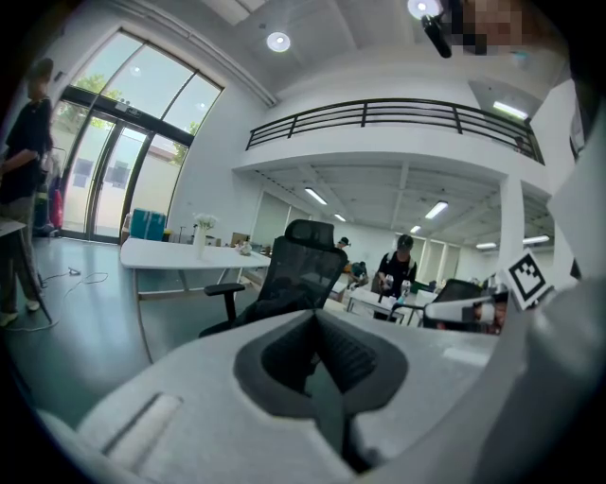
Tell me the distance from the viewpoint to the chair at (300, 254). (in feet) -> I'd say 3.0 feet.
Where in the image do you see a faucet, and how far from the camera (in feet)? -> I don't see the faucet anywhere in the frame.
